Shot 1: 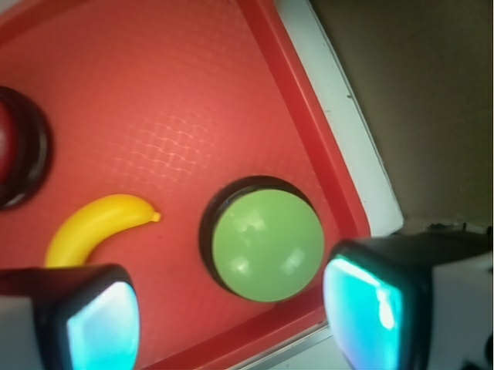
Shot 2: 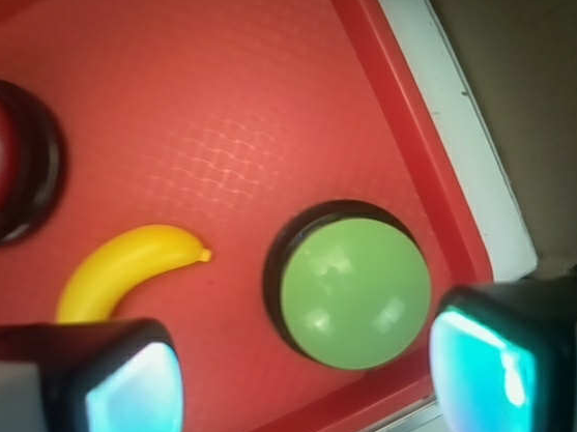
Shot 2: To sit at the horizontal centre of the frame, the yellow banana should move right.
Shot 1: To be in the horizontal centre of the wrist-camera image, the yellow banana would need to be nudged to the right.
